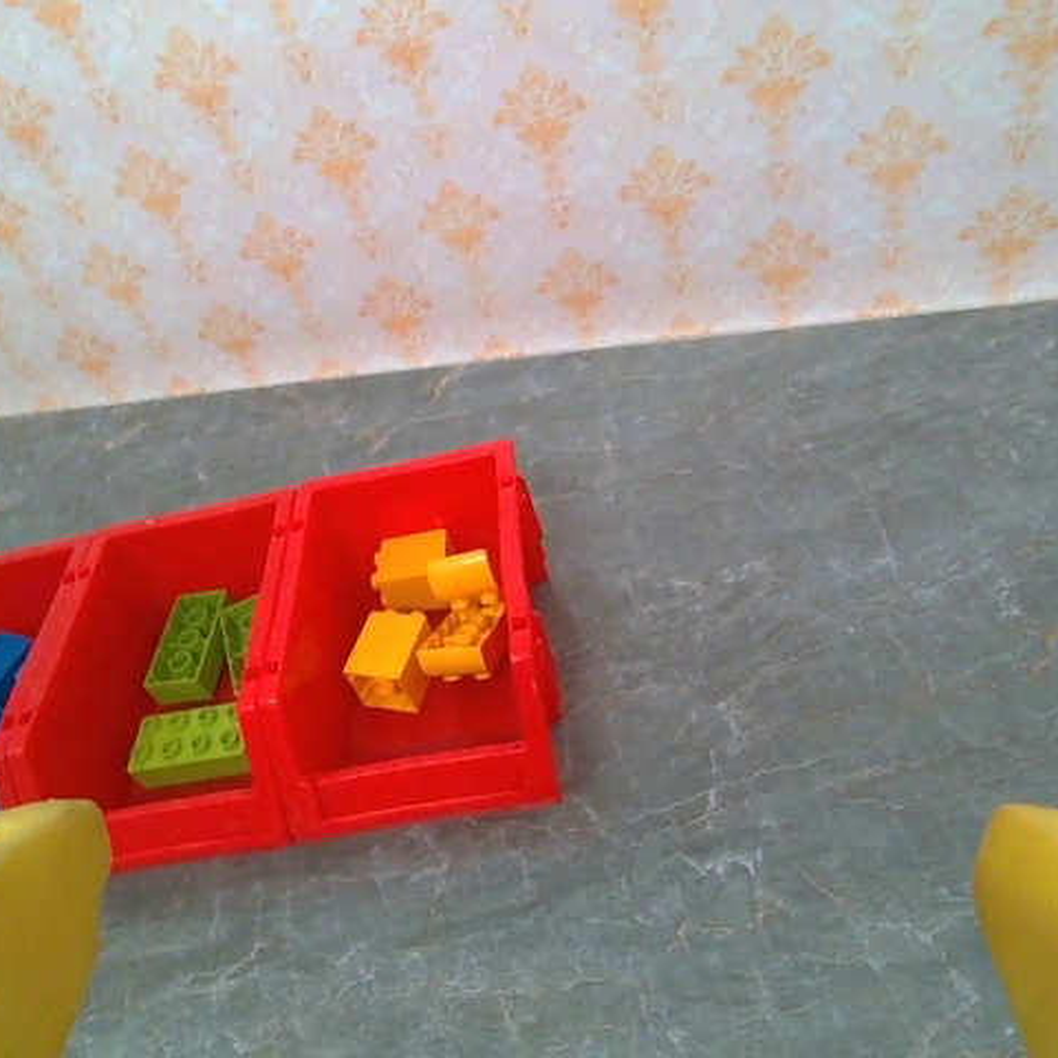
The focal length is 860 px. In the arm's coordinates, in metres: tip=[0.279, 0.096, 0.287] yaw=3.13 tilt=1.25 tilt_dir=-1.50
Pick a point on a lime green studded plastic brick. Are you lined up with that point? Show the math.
Lime green studded plastic brick: pixel (184, 748)
Going straight down, the gripper lands: below the image
Gap right in the image ~ -0.248 m
Gap up in the image ~ 0.183 m
Image right, in the arm's axes = (cos(yaw), sin(yaw)) = (cos(3.13), sin(3.13)) = (-1.000, 0.012)
Image up, in the arm's axes = (-sin(yaw), cos(yaw)) = (-0.012, -1.000)
Move = gap right * image right + gap up * image up = -0.248 * (-1.000, 0.012) + 0.183 * (-0.012, -1.000) = (0.246, -0.186) m
Target = tip + move = (0.279, 0.096) + (0.246, -0.186) = (0.525, -0.090) m
Length of the move = sqrt(0.246**2 + (-0.186)**2) = 0.308 m
Lined up (within 0.02 m)? 0.308 >= 0.02, so no
